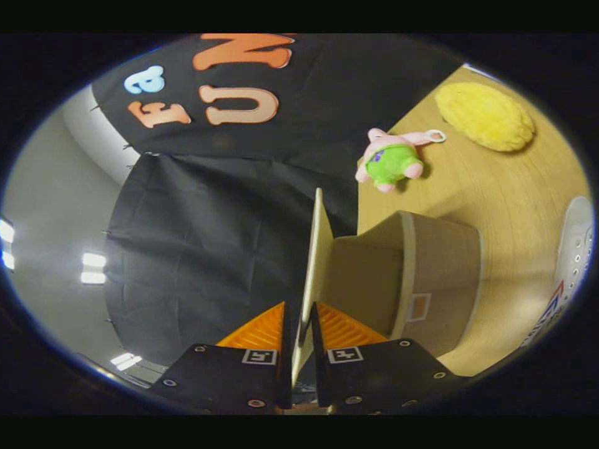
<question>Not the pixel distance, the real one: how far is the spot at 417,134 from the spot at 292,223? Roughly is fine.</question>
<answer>I get 66 cm.</answer>
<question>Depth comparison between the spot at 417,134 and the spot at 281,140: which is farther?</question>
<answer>It would be the spot at 281,140.</answer>
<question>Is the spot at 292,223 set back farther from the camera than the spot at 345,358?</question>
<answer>yes</answer>
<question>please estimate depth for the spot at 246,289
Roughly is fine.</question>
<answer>Approximately 75 cm.</answer>
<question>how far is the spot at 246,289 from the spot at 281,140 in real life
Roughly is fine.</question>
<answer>Roughly 68 cm in a straight line.</answer>
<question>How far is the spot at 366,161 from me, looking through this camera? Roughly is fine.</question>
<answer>The camera is 41 cm from the spot at 366,161.</answer>
